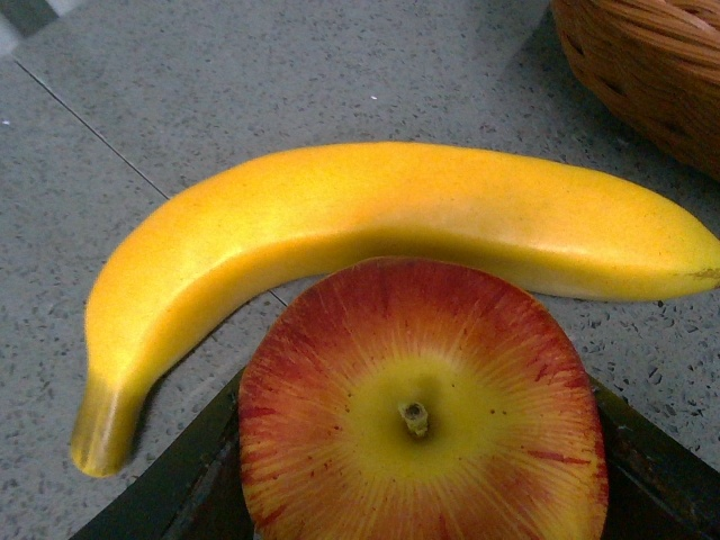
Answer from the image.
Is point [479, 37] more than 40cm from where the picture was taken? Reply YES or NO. NO
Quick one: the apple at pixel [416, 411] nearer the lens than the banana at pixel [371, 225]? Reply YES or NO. YES
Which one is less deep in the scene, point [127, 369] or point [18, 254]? Point [127, 369]
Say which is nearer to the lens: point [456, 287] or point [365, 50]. Point [456, 287]
